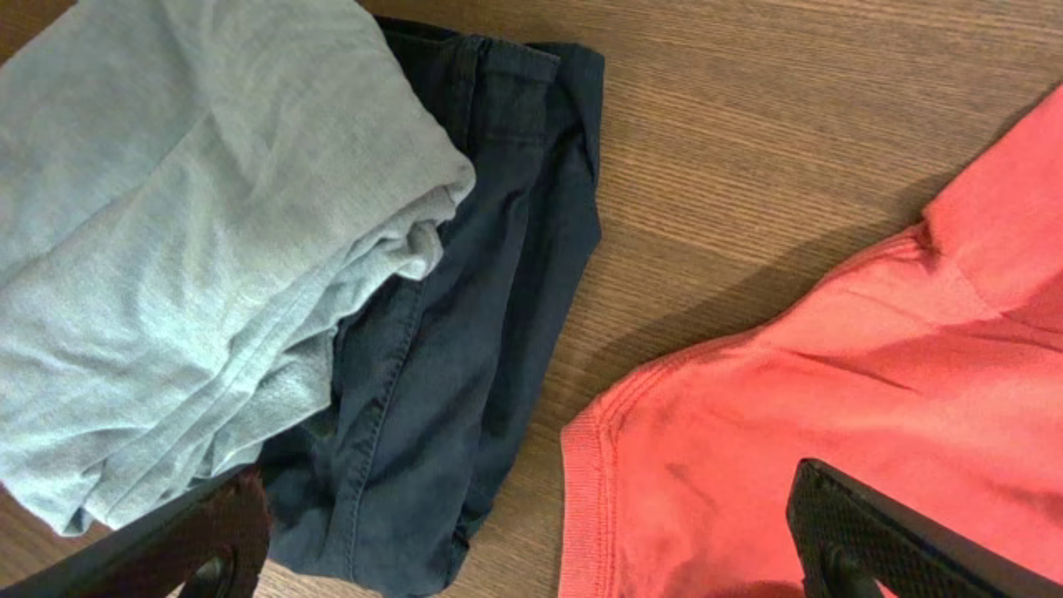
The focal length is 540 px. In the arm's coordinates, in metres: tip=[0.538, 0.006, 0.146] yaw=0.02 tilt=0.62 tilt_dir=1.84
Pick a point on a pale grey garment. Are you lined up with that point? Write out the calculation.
Pale grey garment: pixel (238, 175)
Where the gripper would land if lowered vertically: (588, 425)
Offset right in the picture: about -0.110 m
Offset up in the picture: about 0.086 m
Picture right, in the arm's axes = (cos(yaw), sin(yaw)) = (cos(0.02), sin(0.02)) = (1.000, 0.020)
Picture up, in the arm's axes = (-sin(yaw), cos(yaw)) = (-0.020, 1.000)
Move = offset right * picture right + offset up * picture up = -0.110 * (1.000, 0.020) + 0.086 * (-0.020, 1.000) = (-0.112, 0.084) m
Goal = tip + move = (0.538, 0.006) + (-0.112, 0.084) = (0.426, 0.090) m
Length of the move = sqrt((-0.112)^2 + 0.084^2) = 0.140 m
Lined up (within 0.02 m)? 0.140 >= 0.02, so no
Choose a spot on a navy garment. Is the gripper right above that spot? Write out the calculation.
Navy garment: pixel (386, 474)
Where the gripper would land if lowered vertically: (588, 425)
Offset right in the picture: about -0.075 m
Offset up in the picture: about -0.017 m
Picture right, in the arm's axes = (cos(yaw), sin(yaw)) = (cos(0.02), sin(0.02)) = (1.000, 0.020)
Picture up, in the arm's axes = (-sin(yaw), cos(yaw)) = (-0.020, 1.000)
Move = offset right * picture right + offset up * picture up = -0.075 * (1.000, 0.020) + (-0.017) * (-0.020, 1.000) = (-0.075, -0.019) m
Goal = tip + move = (0.538, 0.006) + (-0.075, -0.019) = (0.463, -0.013) m
Length of the move = sqrt((-0.075)^2 + (-0.019)^2) = 0.077 m
Lined up (within 0.02 m)? 0.077 >= 0.02, so no
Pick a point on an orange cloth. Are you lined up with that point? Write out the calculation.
Orange cloth: pixel (894, 382)
Where the gripper would land if lowered vertically: (588, 425)
Offset right in the picture: about 0.121 m
Offset up in the picture: about 0.019 m
Picture right, in the arm's axes = (cos(yaw), sin(yaw)) = (cos(0.02), sin(0.02)) = (1.000, 0.020)
Picture up, in the arm's axes = (-sin(yaw), cos(yaw)) = (-0.020, 1.000)
Move = offset right * picture right + offset up * picture up = 0.121 * (1.000, 0.020) + 0.019 * (-0.020, 1.000) = (0.121, 0.021) m
Goal = tip + move = (0.538, 0.006) + (0.121, 0.021) = (0.659, 0.027) m
Length of the move = sqrt(0.121^2 + 0.021^2) = 0.123 m
Lined up (within 0.02 m)? 0.123 >= 0.02, so no
